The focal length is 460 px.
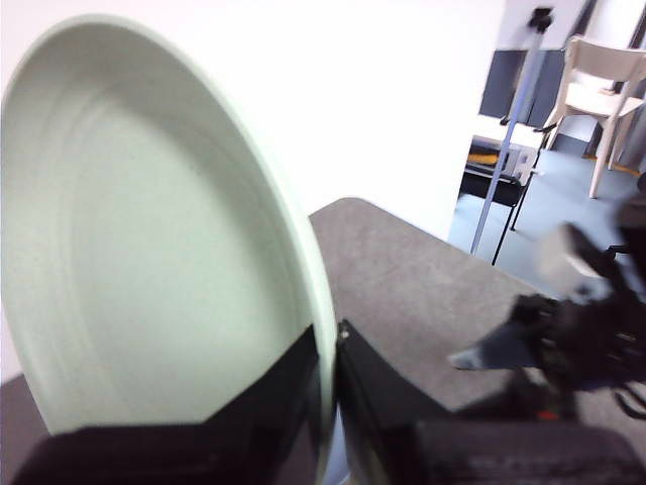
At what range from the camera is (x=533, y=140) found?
2005mm

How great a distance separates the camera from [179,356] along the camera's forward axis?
0.605 ft

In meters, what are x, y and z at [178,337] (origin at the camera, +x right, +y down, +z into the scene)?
(-0.061, 0.038, 0.183)

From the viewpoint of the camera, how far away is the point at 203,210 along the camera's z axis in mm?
165

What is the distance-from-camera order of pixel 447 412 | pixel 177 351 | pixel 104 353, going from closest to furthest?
pixel 447 412 < pixel 177 351 < pixel 104 353

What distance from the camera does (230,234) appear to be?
0.533 feet

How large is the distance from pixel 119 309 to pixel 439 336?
2.295ft

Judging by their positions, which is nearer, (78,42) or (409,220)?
(78,42)

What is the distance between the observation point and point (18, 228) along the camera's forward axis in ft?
0.68

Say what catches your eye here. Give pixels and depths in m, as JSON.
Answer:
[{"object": "table", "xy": [404, 272], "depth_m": 0.958}, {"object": "green plate", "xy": [152, 233], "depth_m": 0.180}]

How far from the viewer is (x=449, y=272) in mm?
962

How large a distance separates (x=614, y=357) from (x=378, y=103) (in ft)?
2.89

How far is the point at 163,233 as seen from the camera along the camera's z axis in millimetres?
177

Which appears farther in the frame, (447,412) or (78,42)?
(78,42)

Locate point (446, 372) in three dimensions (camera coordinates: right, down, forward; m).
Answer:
(0.193, 0.214, 0.763)

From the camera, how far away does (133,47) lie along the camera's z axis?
0.14 m

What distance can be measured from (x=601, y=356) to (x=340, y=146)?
820 millimetres

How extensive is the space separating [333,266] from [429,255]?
0.702 ft
